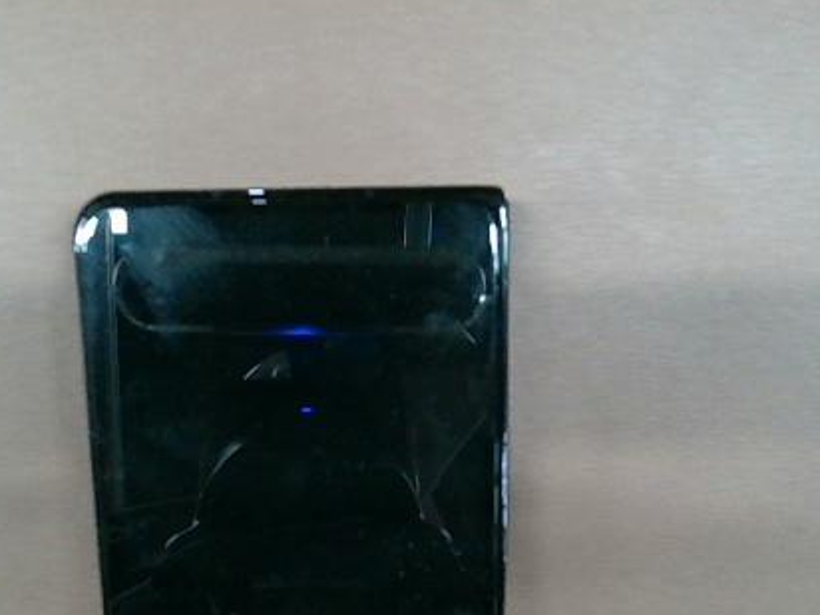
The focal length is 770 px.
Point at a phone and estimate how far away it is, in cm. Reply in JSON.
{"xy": [299, 347], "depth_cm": 12.8}
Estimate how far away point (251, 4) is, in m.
0.127
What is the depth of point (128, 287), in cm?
12.4
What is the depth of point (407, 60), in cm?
13.1
